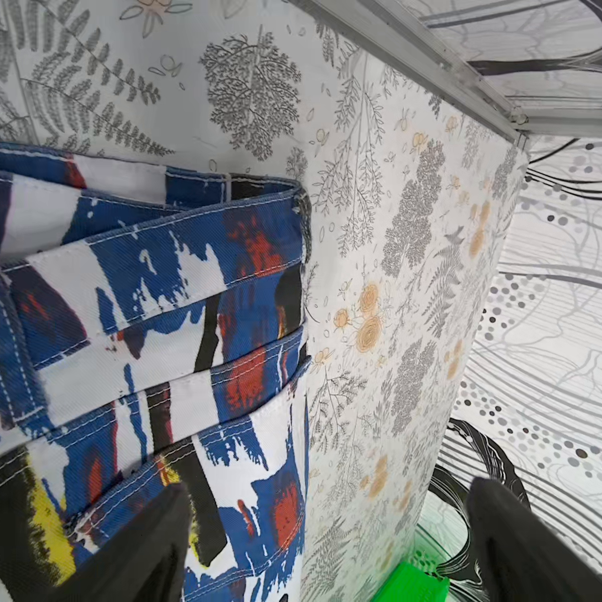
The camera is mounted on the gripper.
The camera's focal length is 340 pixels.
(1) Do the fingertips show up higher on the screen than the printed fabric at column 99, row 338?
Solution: No
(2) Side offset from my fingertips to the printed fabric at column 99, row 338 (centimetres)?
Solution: left: 9.6
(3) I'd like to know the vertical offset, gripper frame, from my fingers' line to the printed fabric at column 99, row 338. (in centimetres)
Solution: up: 1.1
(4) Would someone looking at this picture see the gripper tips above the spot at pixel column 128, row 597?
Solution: Yes
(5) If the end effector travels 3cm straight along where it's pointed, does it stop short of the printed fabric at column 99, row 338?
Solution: Yes
